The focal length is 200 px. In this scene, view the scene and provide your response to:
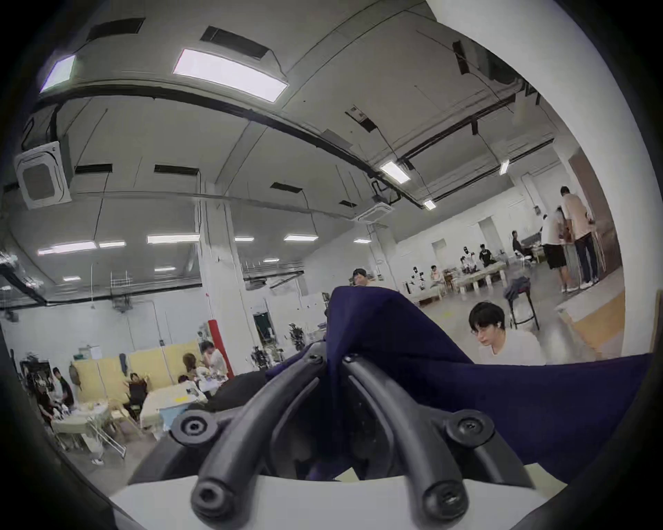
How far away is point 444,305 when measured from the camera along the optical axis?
18.217 ft

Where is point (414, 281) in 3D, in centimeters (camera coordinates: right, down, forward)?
(357.9, 66.8, 797.3)

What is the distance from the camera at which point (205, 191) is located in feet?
14.00

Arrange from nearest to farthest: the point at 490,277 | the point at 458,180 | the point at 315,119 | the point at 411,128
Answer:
the point at 315,119 → the point at 411,128 → the point at 490,277 → the point at 458,180

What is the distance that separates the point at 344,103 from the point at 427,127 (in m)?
2.08

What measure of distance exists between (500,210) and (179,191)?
1076.2 centimetres

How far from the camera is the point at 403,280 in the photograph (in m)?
8.33

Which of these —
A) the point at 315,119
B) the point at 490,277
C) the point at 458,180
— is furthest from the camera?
the point at 458,180

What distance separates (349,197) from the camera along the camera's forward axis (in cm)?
788.6

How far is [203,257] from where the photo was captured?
3944 millimetres

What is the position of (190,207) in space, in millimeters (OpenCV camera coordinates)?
(-4156, -1714, 4623)

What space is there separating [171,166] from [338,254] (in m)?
8.06

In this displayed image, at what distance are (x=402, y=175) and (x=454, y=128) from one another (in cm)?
163.7

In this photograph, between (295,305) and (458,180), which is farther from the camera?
(458,180)

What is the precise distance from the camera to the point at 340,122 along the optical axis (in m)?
4.07

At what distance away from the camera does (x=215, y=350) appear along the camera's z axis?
3.13 metres

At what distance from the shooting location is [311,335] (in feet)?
16.18

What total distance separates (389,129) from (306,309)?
5.74 meters

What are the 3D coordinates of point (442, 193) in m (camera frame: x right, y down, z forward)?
(4.716, -3.072, 7.136)

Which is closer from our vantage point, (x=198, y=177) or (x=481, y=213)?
(x=198, y=177)

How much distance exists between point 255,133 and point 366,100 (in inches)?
105.61

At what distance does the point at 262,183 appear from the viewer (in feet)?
17.78

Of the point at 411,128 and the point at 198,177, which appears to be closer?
the point at 198,177
